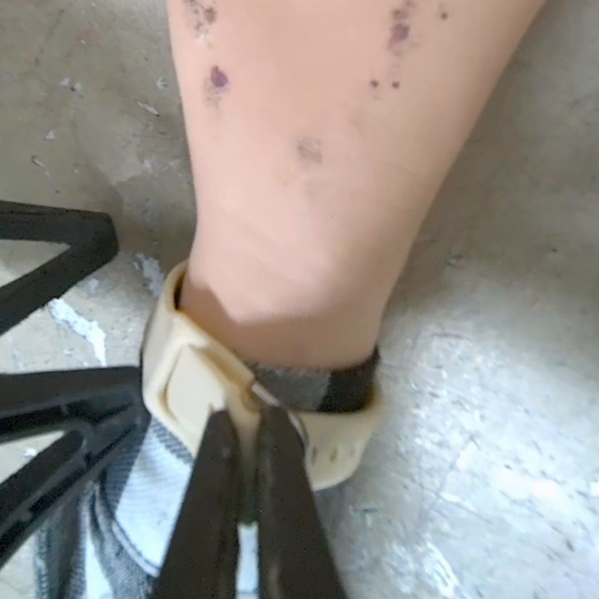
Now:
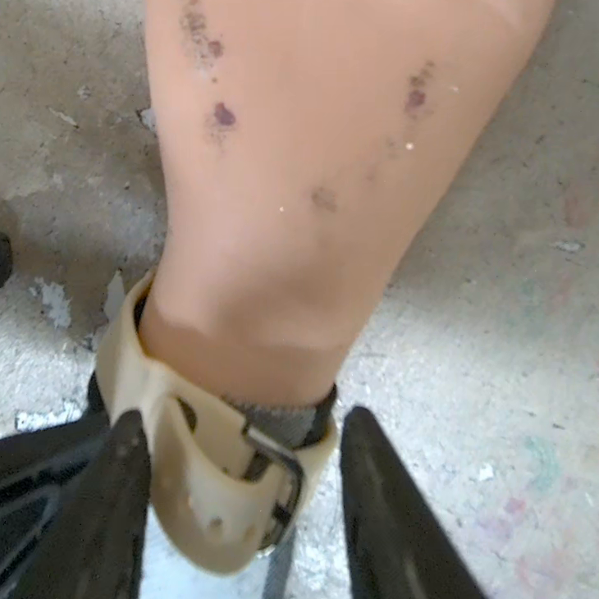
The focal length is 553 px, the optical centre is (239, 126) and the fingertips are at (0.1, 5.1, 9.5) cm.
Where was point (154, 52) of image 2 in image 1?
[171, 29]
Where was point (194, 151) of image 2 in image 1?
[197, 116]
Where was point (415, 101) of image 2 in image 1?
[399, 35]
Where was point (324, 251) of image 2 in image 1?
[314, 203]
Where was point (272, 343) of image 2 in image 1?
[279, 301]
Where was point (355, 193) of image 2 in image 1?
[341, 140]
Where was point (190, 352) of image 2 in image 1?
[209, 308]
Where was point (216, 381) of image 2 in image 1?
[229, 335]
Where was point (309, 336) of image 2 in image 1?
[314, 294]
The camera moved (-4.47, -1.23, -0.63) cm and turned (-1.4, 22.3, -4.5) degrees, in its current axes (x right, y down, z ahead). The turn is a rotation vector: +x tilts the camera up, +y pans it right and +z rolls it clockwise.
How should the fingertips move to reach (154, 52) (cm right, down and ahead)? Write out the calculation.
Same point in image 1: (171, 29)
Lens distortion: small
Without the rotation = (171, 29) rotated by (1.4, -22.3, 4.5) degrees = (-62, -14)
Shift in x = -62 - 154 = -216 px
Pixels from centre = -62 - 239 = -301 px
Depth = (focal length * move right - pixels from centre * move ahead) / shift = (553 * (-4.47) - (-301) * (-0.63)) / (-216) = (-2471.91 - 189.63) / (-216) = -2661.54 / (-216) = 12.3 cm
Right of the camera = (x - centre x) * depth / focal length = (154 - 239) * 12.3 / 553 = -1.9 cm
Down from the camera = (y - centre y) * depth / focal length = (52 - 126) * 12.3 / 553 = -1.6 cm
Offset = (right, down, depth) - fingertips = (-1.9, -1.6, 12.3) - (0.1, 5.1, 9.5) = (-2.0, -6.7, 2.8) cm
Is that point where the fingertips would close? no
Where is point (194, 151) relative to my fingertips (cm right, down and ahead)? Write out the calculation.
Same point in image 1: (197, 116)
Lens distortion: small
Without the rotation = (197, 116) rotated by (1.4, -22.3, 4.5) degrees = (-37, 88)
Shift in x = -37 - 194 = -231 px
Pixels from centre = -37 - 239 = -276 px
Depth = (focal length * move right - pixels from centre * move ahead) / shift = (553 * (-4.47) - (-276) * (-0.63)) / (-231) = (-2471.91 - 173.88) / (-231) = -2645.79 / (-231) = 11.5 cm
Right of the camera = (x - centre x) * depth / focal length = (194 - 239) * 11.5 / 553 = -0.9 cm
Down from the camera = (y - centre y) * depth / focal length = (151 - 126) * 11.5 / 553 = 0.5 cm
Offset = (right, down, depth) - fingertips = (-0.9, 0.5, 11.5) - (0.1, 5.1, 9.5) = (-1.0, -4.6, 2.0) cm
Is that point where the fingertips would close? no
